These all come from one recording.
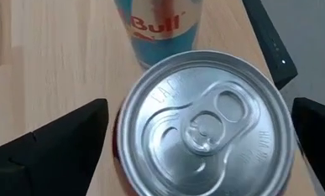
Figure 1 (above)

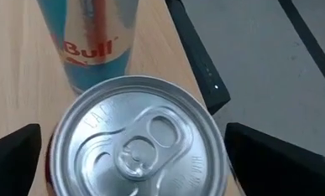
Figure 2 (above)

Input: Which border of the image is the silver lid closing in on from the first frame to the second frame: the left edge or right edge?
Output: left edge
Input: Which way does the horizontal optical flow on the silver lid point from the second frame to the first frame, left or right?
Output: right
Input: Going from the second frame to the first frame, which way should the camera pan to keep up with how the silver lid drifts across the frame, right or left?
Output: right
